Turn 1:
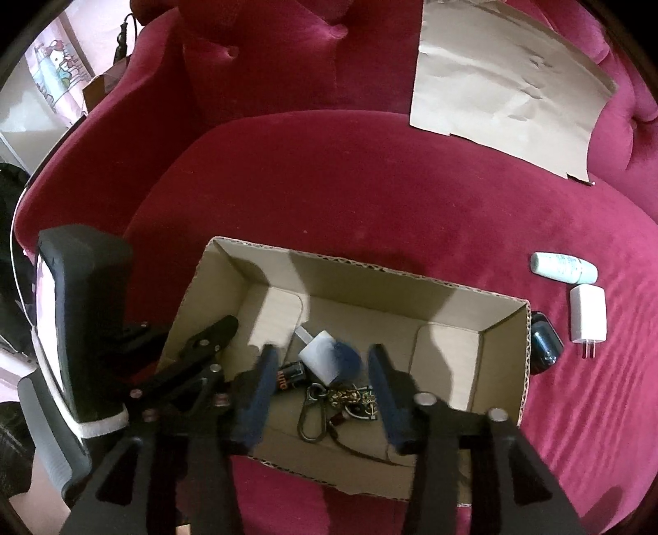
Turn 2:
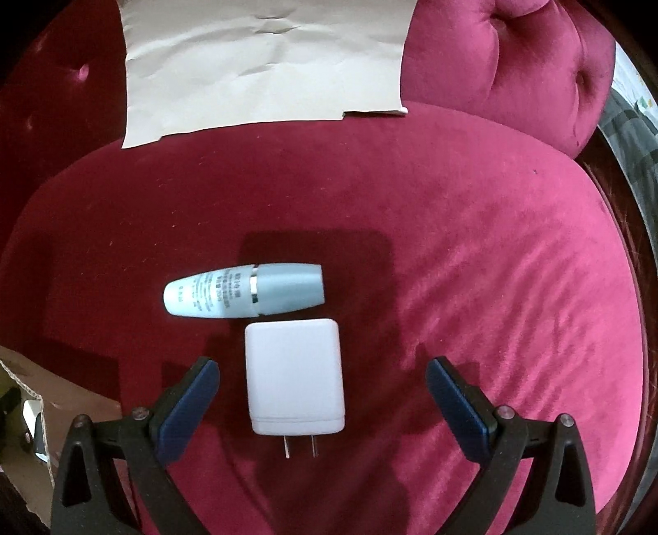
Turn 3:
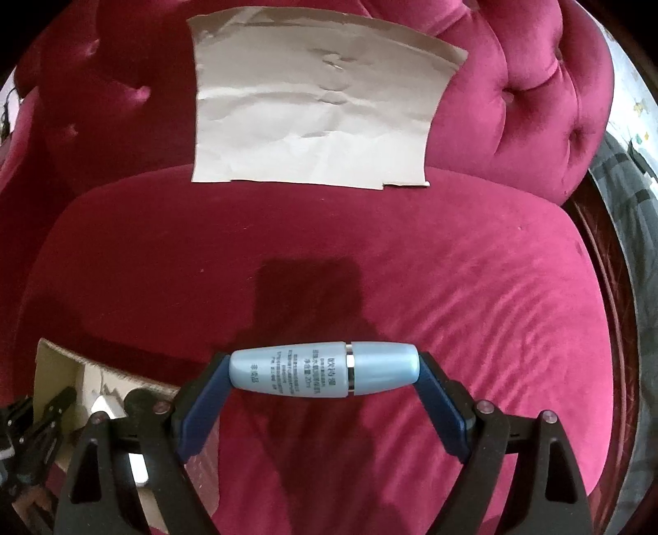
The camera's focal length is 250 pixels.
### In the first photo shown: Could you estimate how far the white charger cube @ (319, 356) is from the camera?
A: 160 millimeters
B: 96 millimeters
A: 160 millimeters

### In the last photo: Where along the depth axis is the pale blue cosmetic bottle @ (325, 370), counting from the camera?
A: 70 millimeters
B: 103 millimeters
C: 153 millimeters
B: 103 millimeters

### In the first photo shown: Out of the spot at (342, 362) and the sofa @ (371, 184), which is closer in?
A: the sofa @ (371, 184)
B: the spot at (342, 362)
B: the spot at (342, 362)

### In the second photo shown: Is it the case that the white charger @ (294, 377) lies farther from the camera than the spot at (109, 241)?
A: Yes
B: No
B: No

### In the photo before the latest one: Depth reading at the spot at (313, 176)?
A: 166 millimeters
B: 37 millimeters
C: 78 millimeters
A: 166 millimeters

